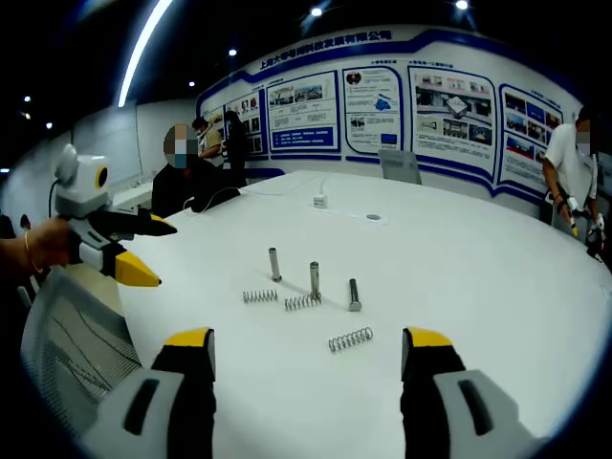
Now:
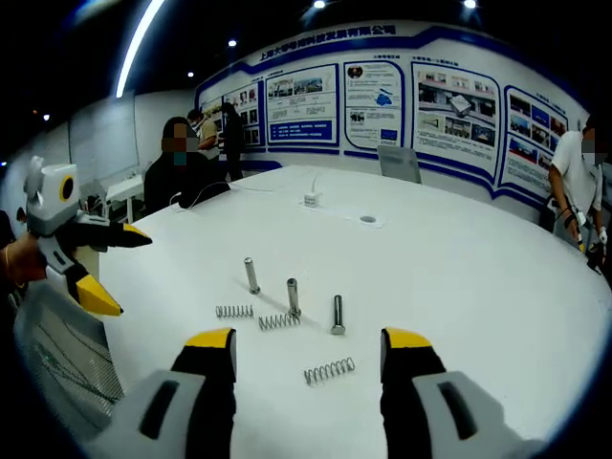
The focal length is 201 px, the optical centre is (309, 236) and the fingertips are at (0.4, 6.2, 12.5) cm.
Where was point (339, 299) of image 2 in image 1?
[354, 281]
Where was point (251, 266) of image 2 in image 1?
[275, 254]
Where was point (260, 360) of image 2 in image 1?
[287, 336]
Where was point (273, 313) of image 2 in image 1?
[296, 295]
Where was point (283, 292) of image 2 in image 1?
[303, 278]
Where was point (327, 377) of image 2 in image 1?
[349, 345]
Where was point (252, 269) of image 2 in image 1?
[276, 257]
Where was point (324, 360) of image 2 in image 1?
[346, 331]
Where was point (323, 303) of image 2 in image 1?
[340, 286]
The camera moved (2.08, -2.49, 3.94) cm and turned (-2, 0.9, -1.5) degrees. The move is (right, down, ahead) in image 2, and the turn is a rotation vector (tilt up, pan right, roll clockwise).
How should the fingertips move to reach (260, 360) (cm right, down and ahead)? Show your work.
In image 1: (287, 336)
Lens distortion: too large to triangulate
Estimated depth: about 18.9 cm
Right of the camera: about -5.5 cm
Down from the camera: about 13.9 cm
From the fingertips = (right, down, depth) - fingertips = (-5.5, 13.9, 18.9) - (0.4, 6.2, 12.5) = (-5.9, 7.7, 6.4) cm
Between the fingers? no
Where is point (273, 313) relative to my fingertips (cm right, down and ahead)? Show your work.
In image 1: (296, 295)
Lens distortion: too large to triangulate
Estimated depth: about 25.4 cm
Right of the camera: about -4.9 cm
Down from the camera: about 10.3 cm
From the fingertips = (right, down, depth) - fingertips = (-4.9, 10.3, 25.4) - (0.4, 6.2, 12.5) = (-5.3, 4.1, 12.9) cm
Between the fingers? no
